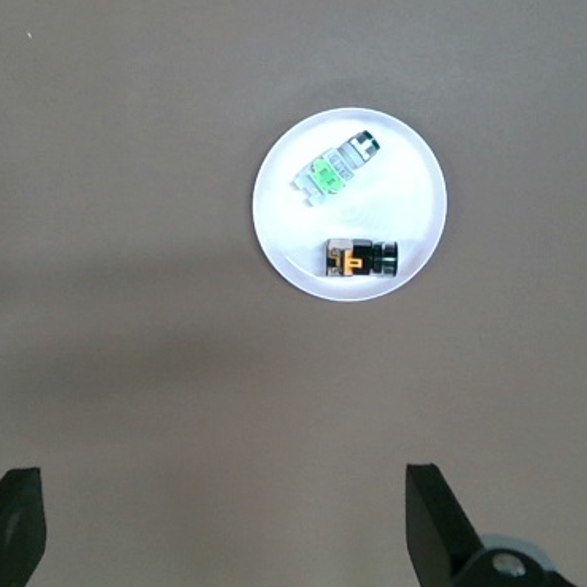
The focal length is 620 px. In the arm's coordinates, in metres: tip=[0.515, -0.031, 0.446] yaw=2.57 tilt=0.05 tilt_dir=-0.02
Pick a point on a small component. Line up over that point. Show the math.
Small component: at (350, 258)
Spot straight below the gripper: (266, 252)
Gap right in the image ≈ 0.079 m
Gap up in the image ≈ -0.003 m
Image right, in the arm's axes = (cos(yaw), sin(yaw)) = (cos(2.57), sin(2.57)) = (-0.841, 0.541)
Image up, in the arm's axes = (-sin(yaw), cos(yaw)) = (-0.541, -0.841)
Move = gap right * image right + gap up * image up = 0.079 * (-0.841, 0.541) + (-0.003) * (-0.541, -0.841) = (-0.065, 0.045) m
Target = tip + move = (0.515, -0.031) + (-0.065, 0.045) = (0.450, 0.014) m
Distance to move = sqrt((-0.065)^2 + 0.045^2) = 0.079 m
Lined up to begin with (within 0.02 m)? 0.079 >= 0.02, so no
